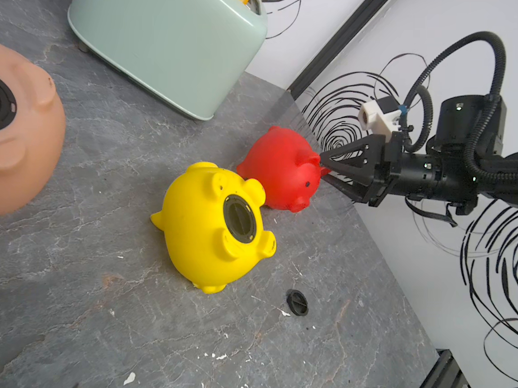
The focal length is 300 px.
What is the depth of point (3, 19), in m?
0.351
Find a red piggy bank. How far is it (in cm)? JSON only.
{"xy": [281, 163], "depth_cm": 41.9}
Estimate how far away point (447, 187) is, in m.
0.400
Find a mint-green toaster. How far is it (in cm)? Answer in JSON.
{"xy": [155, 15], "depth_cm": 36.0}
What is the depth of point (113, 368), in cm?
24.6
